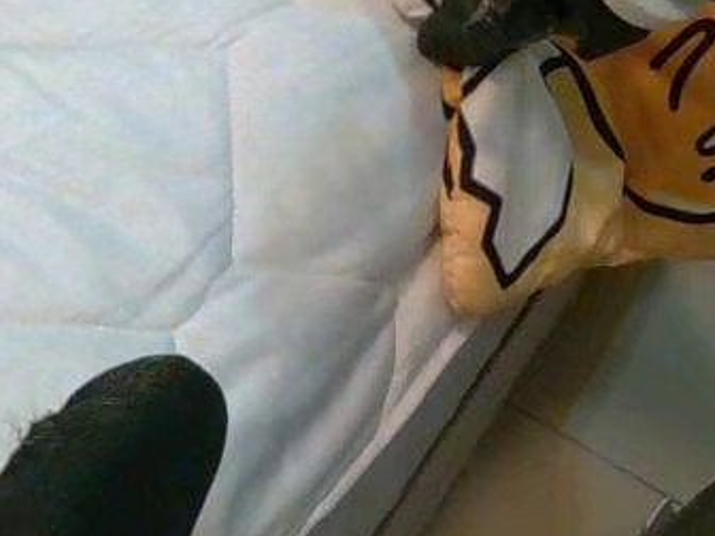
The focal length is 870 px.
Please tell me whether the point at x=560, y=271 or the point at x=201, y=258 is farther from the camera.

The point at x=560, y=271.

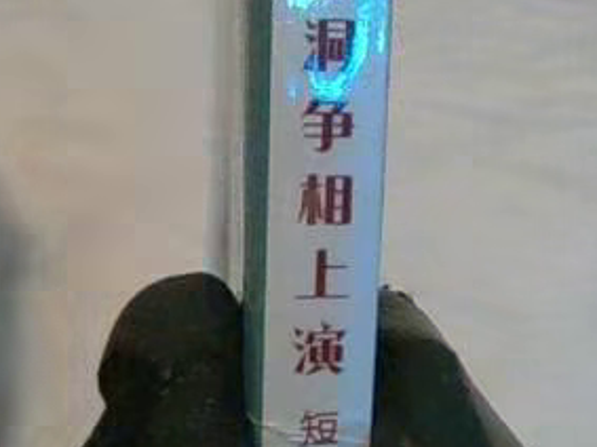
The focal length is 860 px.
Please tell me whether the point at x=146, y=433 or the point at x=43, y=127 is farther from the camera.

The point at x=43, y=127.

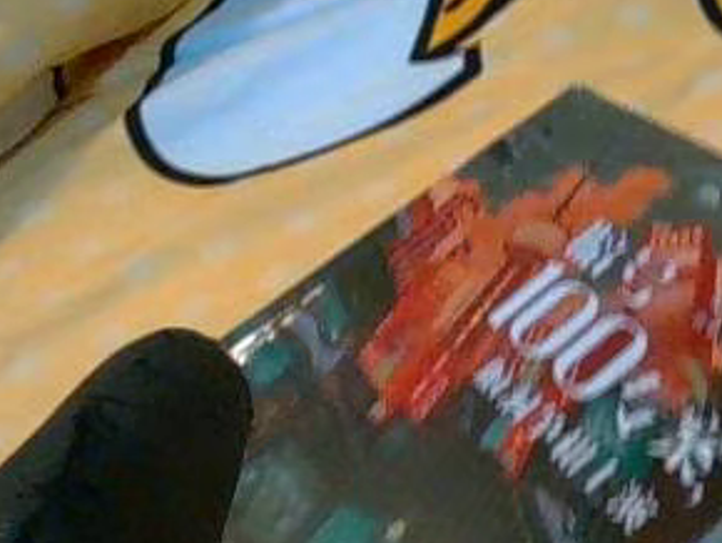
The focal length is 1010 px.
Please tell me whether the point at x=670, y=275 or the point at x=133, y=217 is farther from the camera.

The point at x=133, y=217.

